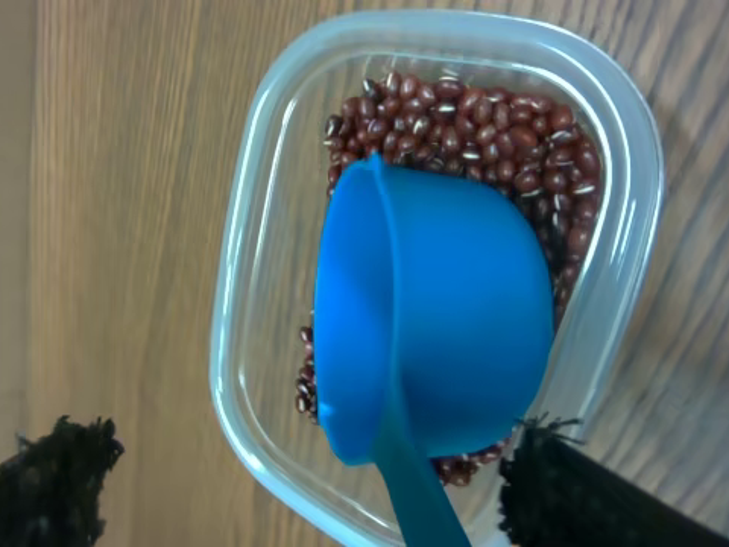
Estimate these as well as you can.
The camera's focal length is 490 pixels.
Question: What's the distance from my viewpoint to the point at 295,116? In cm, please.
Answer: It's roughly 15.8cm from the lens.

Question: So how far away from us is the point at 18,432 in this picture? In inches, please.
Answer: Estimated at 16.3in.

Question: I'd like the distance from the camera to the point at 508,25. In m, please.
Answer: 0.119m from the camera.

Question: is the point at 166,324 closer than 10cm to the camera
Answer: Nope

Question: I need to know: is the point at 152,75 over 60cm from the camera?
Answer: Nope

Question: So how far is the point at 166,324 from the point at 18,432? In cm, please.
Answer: I get 24.8cm.

